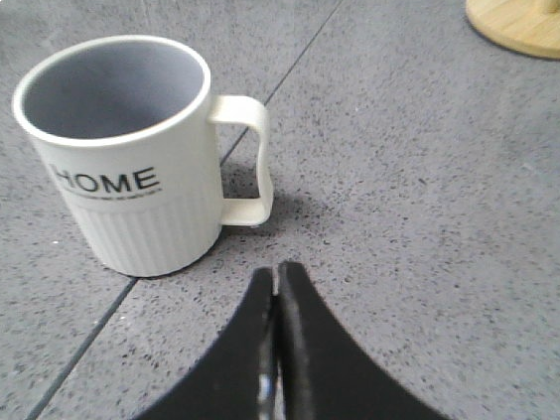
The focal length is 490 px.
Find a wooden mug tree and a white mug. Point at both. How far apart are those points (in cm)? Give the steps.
Wooden mug tree: pixel (534, 15), depth ~ 42.2 cm
White mug: pixel (117, 112), depth ~ 25.1 cm
Gap across the image ~ 31.9 cm
Depth gap = 42.2 - 25.1 = 17.1 cm
Total distance = sqrt(gap across the image**2 + depth gap**2) = sqrt(31.9**2 + 17.1**2) = 36.2 cm
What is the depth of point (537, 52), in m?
0.393
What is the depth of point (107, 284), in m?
0.253
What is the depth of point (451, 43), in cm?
41.7
